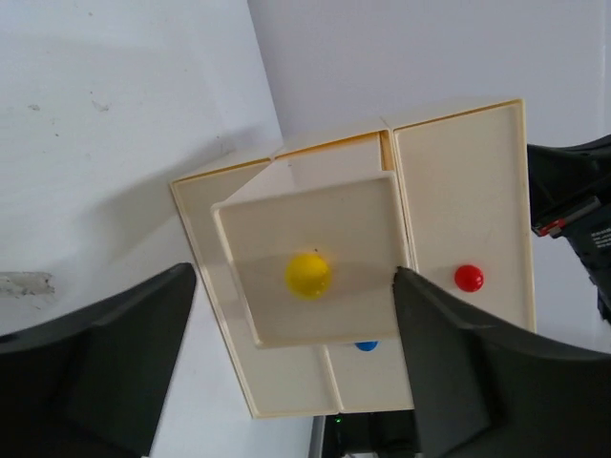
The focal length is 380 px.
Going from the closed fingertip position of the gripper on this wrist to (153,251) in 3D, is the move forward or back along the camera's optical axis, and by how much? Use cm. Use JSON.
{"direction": "forward", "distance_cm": 9.2}

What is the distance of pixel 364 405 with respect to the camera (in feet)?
1.04

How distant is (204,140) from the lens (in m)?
0.35

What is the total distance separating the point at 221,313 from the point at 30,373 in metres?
0.25

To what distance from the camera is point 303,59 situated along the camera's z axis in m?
0.69

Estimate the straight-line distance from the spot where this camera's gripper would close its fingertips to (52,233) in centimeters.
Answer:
11.2

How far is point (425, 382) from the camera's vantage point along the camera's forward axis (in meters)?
0.11

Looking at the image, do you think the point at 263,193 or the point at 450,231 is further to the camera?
the point at 450,231

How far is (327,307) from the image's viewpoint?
0.16 metres

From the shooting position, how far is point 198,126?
0.34 meters

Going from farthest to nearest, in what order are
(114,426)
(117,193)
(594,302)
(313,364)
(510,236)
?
(594,302) → (313,364) → (510,236) → (117,193) → (114,426)

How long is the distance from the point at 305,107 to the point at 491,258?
0.54 metres

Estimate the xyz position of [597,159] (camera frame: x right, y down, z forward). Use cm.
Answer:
(23.7, -5.9, 30.2)

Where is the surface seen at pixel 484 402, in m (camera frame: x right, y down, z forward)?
(0.035, 0.033, 0.072)

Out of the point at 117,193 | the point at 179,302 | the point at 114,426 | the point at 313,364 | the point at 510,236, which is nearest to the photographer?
the point at 114,426

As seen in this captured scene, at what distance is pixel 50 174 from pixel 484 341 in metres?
0.19

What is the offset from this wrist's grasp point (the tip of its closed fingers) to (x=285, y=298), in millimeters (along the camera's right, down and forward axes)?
(-2, 11, 9)

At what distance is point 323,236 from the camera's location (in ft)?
0.48

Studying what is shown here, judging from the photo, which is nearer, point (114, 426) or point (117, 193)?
point (114, 426)

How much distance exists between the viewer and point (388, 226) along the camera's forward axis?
0.14m

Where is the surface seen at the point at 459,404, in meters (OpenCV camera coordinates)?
(0.035, 0.039, 0.084)

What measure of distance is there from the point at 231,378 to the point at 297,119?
537 millimetres

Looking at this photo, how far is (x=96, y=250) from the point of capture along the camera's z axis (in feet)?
0.64

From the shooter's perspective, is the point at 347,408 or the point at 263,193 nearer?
the point at 263,193

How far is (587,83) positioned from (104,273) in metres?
0.79

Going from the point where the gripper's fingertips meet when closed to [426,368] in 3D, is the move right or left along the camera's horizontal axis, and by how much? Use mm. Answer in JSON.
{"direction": "right", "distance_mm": 41}

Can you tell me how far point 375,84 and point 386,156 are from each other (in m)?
0.50
